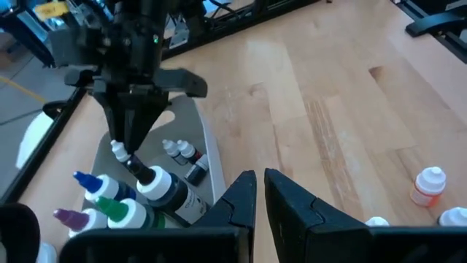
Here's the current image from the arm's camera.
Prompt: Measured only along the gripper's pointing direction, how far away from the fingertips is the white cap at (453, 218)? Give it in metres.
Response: 0.034

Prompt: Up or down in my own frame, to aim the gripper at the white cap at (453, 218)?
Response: down

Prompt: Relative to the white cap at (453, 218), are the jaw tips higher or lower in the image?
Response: higher

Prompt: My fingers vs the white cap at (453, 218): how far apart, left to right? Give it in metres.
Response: right by 0.138

